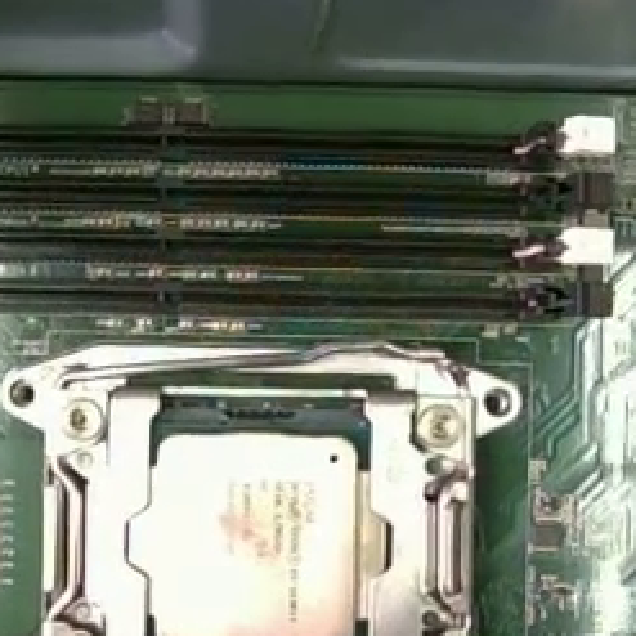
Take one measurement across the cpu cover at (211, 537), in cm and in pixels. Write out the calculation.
True size: about 8.3 cm
Endpoints: (44, 535), (471, 541)
Size in the image = sqrt((471 - 44)^2 + (541 - 535)^2) = 427 px
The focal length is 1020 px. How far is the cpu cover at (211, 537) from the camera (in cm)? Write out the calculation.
Distance = focal length * true size / size in the image = 1020 * 8.3 / 427 = 19.8 cm
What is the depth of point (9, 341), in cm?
20.3
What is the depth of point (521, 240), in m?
0.200
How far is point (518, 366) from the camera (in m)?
0.204
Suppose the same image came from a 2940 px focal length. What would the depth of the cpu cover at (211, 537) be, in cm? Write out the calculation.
Distance = focal length * true size / size in the image = 2940 * 8.3 / 427 = 57.1 cm
